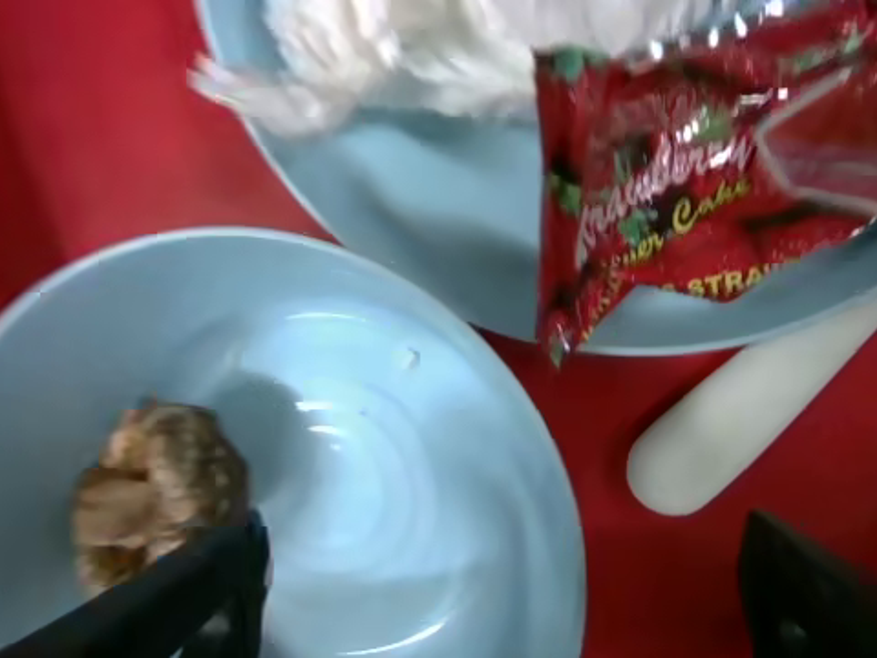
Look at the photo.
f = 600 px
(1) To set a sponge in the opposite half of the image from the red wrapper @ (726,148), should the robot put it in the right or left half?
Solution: left
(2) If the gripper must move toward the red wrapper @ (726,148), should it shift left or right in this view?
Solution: right
